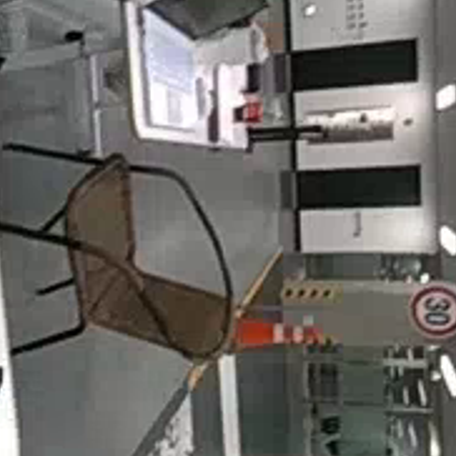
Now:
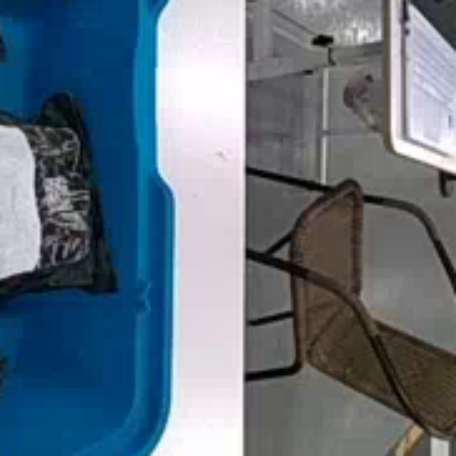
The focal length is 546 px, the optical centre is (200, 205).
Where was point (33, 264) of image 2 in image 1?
out of view
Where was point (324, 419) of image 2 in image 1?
[122, 366]
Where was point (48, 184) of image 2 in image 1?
out of view
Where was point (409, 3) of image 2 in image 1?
[144, 8]
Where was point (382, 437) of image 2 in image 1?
[176, 371]
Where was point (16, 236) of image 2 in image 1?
out of view
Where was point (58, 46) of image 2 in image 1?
out of view
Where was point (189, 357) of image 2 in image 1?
out of view
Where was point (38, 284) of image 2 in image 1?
out of view
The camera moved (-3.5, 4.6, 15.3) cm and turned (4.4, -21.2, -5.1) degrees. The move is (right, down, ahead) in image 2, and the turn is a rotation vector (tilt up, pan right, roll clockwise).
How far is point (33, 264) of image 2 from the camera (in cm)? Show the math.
Match in image 1: out of view, so can't triangulate
Depth by eye ≈ 19.8 cm
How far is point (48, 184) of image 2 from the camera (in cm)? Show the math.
Match in image 1: out of view, so can't triangulate
Depth by eye ≈ 20.8 cm
